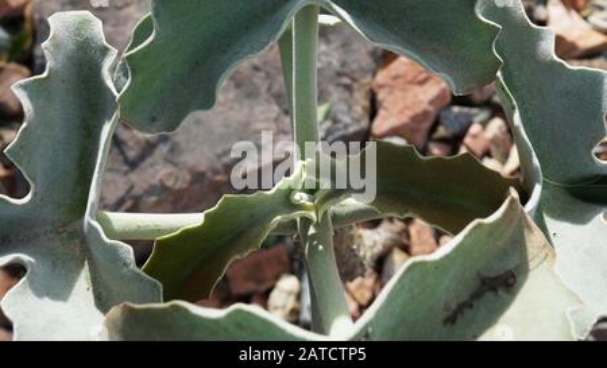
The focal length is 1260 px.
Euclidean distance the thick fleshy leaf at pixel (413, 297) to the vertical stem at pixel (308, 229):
11.4 centimeters
